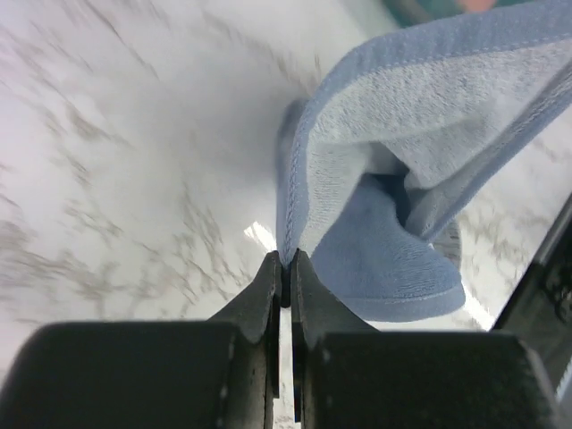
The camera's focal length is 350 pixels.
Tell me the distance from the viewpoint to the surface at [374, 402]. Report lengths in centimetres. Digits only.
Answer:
2.9
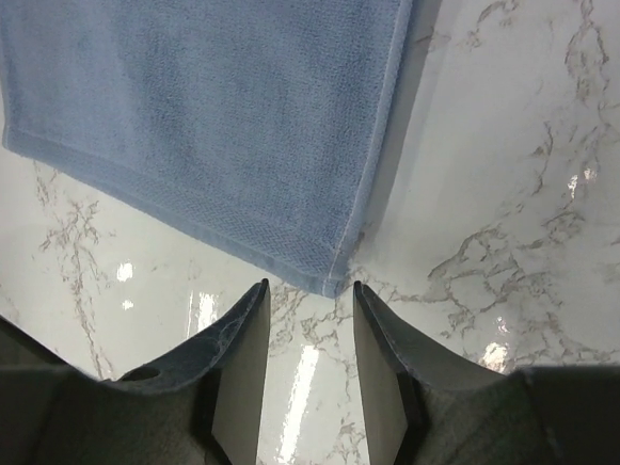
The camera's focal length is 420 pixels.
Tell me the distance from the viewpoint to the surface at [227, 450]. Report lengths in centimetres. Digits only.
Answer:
7.7
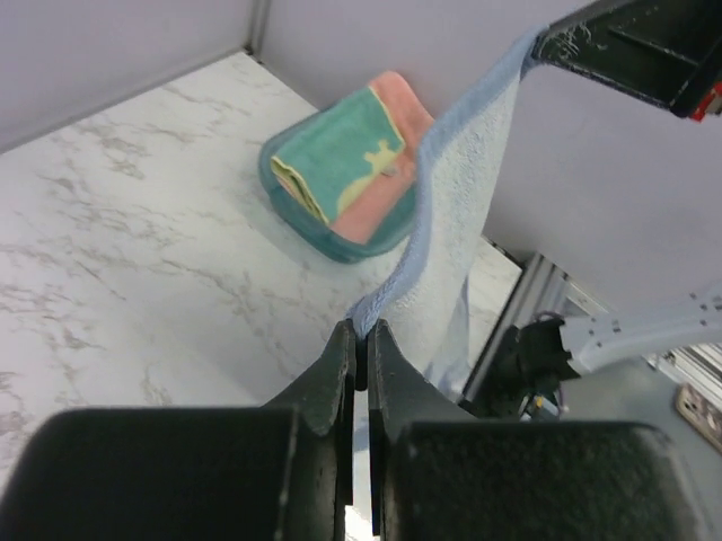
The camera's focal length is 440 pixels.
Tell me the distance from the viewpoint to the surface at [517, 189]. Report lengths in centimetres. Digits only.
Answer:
82.9
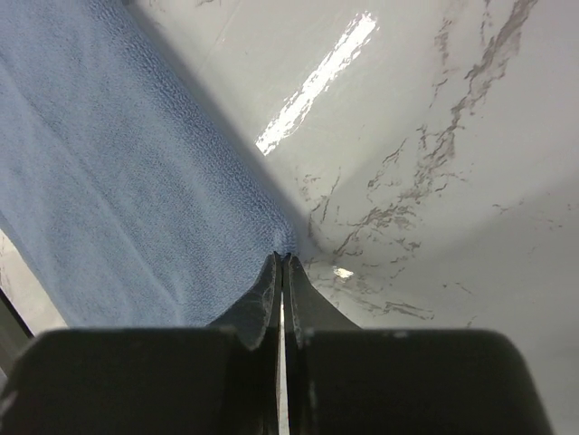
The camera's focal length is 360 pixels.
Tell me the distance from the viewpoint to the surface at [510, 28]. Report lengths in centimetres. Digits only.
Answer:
10.0
